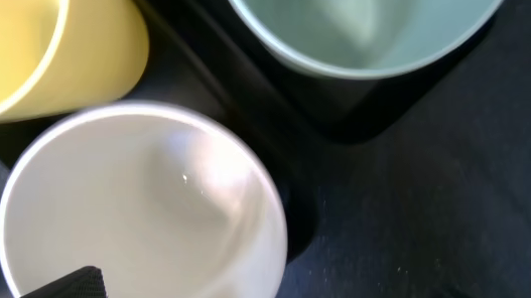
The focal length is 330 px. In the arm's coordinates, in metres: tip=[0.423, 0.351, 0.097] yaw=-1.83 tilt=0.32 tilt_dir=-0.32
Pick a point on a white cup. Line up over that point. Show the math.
White cup: at (144, 225)
Spot straight below the gripper: (262, 211)
Offset right in the picture ≈ -0.056 m
Offset up in the picture ≈ -0.003 m
Picture right, in the arm's axes = (cos(yaw), sin(yaw)) = (cos(-1.83), sin(-1.83)) = (-0.256, -0.967)
Picture up, in the arm's axes = (-sin(yaw), cos(yaw)) = (0.967, -0.256)
Move = offset right * picture right + offset up * picture up = -0.056 * (-0.256, -0.967) + (-0.003) * (0.967, -0.256) = (0.011, 0.055) m
New position = tip + move = (0.423, 0.351) + (0.011, 0.055) = (0.434, 0.406) m
Distance to move = sqrt(0.011^2 + 0.055^2) = 0.056 m
Lined up already (within 0.02 m)? 0.056 >= 0.02, so no
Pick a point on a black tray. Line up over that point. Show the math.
Black tray: at (347, 120)
Spot straight below the gripper: (262, 211)
Offset right in the picture ≈ 0.040 m
Offset up in the picture ≈ 0.048 m
Picture right, in the arm's axes = (cos(yaw), sin(yaw)) = (cos(-1.83), sin(-1.83)) = (-0.256, -0.967)
Picture up, in the arm's axes = (-sin(yaw), cos(yaw)) = (0.967, -0.256)
Move = offset right * picture right + offset up * picture up = 0.040 * (-0.256, -0.967) + 0.048 * (0.967, -0.256) = (0.036, -0.051) m
New position = tip + move = (0.423, 0.351) + (0.036, -0.051) = (0.459, 0.300) m
Distance to move = sqrt(0.036^2 + (-0.051)^2) = 0.062 m
Lined up already (within 0.02 m)? 0.062 >= 0.02, so no
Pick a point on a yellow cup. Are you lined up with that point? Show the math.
Yellow cup: at (24, 53)
Spot straight below the gripper: (262, 211)
Offset right in the picture ≈ -0.110 m
Offset up in the picture ≈ 0.074 m
Picture right, in the arm's axes = (cos(yaw), sin(yaw)) = (cos(-1.83), sin(-1.83)) = (-0.256, -0.967)
Picture up, in the arm's axes = (-sin(yaw), cos(yaw)) = (0.967, -0.256)
Move = offset right * picture right + offset up * picture up = -0.110 * (-0.256, -0.967) + 0.074 * (0.967, -0.256) = (0.100, 0.087) m
New position = tip + move = (0.423, 0.351) + (0.100, 0.087) = (0.523, 0.438) m
Distance to move = sqrt(0.100^2 + 0.087^2) = 0.133 m
Lined up (within 0.02 m)? 0.133 >= 0.02, so no
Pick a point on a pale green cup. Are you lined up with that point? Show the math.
Pale green cup: at (366, 33)
Spot straight below the gripper: (262, 211)
Offset right in the picture ≈ 0.047 m
Offset up in the picture ≈ 0.088 m
Picture right, in the arm's axes = (cos(yaw), sin(yaw)) = (cos(-1.83), sin(-1.83)) = (-0.256, -0.967)
Picture up, in the arm's axes = (-sin(yaw), cos(yaw)) = (0.967, -0.256)
Move = offset right * picture right + offset up * picture up = 0.047 * (-0.256, -0.967) + 0.088 * (0.967, -0.256) = (0.073, -0.068) m
New position = tip + move = (0.423, 0.351) + (0.073, -0.068) = (0.496, 0.283) m
Distance to move = sqrt(0.073^2 + (-0.068)^2) = 0.100 m
Lined up (within 0.02 m)? 0.100 >= 0.02, so no
